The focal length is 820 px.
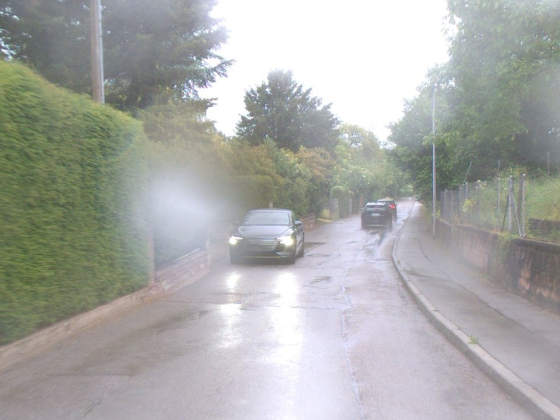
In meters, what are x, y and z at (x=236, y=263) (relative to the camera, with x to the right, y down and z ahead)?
(-1.22, 1.42, 23.28)

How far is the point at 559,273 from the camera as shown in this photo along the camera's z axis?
1204 centimetres

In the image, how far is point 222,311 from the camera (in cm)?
1280

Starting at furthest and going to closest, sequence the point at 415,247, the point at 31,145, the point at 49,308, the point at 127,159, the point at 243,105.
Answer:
1. the point at 243,105
2. the point at 415,247
3. the point at 127,159
4. the point at 49,308
5. the point at 31,145

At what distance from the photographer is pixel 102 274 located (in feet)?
37.3

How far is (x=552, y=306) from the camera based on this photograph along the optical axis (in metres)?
12.2

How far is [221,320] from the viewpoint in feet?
39.6

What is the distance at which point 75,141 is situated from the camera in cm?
998

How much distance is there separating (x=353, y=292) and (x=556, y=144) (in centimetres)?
2705

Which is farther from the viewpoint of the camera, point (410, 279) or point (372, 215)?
point (372, 215)

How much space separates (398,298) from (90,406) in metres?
9.36

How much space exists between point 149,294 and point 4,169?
264 inches

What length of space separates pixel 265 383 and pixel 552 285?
6282 millimetres

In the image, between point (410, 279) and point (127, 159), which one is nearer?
point (127, 159)

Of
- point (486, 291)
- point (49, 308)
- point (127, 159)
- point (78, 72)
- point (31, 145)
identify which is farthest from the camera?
point (78, 72)

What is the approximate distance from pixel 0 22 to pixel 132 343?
435 inches

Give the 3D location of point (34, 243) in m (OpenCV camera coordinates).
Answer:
(-2.58, 0.34, 8.75)

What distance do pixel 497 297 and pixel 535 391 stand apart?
721 cm

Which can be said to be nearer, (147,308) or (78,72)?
(147,308)

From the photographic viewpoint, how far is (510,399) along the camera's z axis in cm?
717

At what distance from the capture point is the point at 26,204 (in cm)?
841

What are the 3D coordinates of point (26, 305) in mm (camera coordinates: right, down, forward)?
(-2626, 942, 8596)

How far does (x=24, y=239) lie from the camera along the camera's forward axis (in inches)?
333
